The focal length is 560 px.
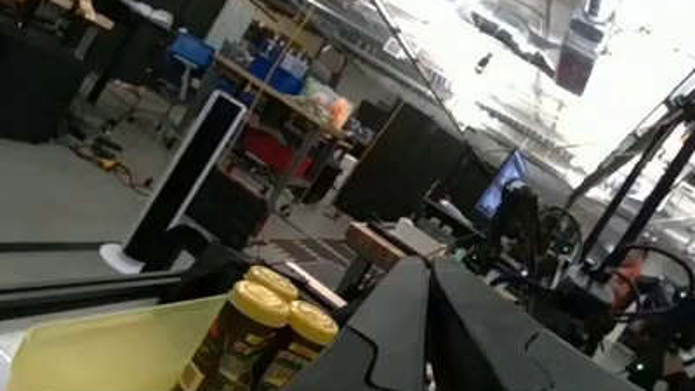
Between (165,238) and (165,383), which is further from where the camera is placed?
(165,238)

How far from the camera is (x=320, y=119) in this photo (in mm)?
4589

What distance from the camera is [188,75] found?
15.917 ft

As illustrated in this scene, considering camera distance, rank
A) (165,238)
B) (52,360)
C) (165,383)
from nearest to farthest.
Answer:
(52,360)
(165,383)
(165,238)

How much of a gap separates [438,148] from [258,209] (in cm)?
170.2

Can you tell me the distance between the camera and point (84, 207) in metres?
3.05

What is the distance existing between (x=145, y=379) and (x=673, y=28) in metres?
3.89

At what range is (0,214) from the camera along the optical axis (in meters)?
2.48

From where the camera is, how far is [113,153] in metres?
3.95

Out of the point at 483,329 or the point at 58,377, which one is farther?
the point at 58,377

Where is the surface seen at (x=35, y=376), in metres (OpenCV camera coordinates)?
(-0.188, 0.109, 0.351)

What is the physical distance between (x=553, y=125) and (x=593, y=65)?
0.58 m

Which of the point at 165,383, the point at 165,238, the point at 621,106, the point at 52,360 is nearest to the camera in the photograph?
the point at 52,360

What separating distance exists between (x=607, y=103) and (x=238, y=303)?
468.9 cm

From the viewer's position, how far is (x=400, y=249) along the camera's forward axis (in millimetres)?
1968

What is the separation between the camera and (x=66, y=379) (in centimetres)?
38.0

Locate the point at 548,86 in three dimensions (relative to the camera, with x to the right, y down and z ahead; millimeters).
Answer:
(1717, -934, 4693)

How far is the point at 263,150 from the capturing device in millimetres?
4811

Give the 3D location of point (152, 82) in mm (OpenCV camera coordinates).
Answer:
(-1590, -926, 4683)

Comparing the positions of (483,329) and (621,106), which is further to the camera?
(621,106)

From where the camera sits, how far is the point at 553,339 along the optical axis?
7.0 cm

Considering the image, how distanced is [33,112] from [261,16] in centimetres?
218.2

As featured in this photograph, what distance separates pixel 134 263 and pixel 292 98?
7.463 ft
